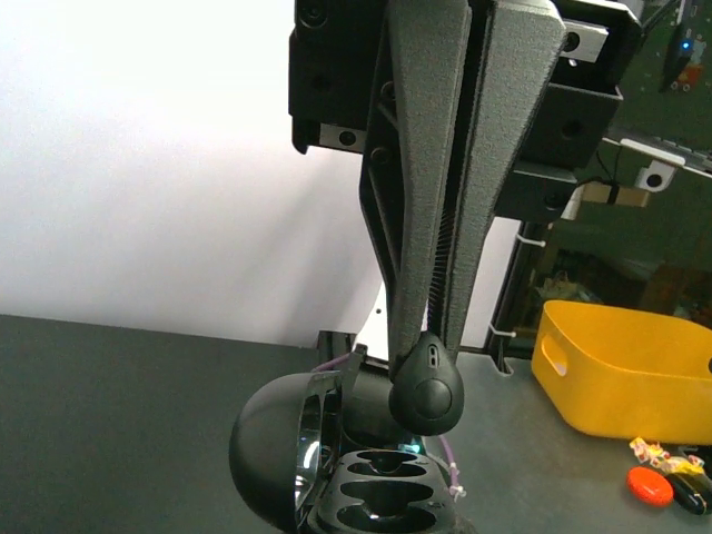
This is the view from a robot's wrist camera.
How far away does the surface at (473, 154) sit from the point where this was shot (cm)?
That's 11 cm.
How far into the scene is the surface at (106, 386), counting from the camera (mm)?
Around 578 mm.
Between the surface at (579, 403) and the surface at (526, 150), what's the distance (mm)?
Somewhere around 568 mm.
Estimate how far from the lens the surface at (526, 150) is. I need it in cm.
Close to 15 cm.
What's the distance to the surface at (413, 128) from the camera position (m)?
I'd say 0.11 m.
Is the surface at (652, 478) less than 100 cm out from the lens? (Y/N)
Y
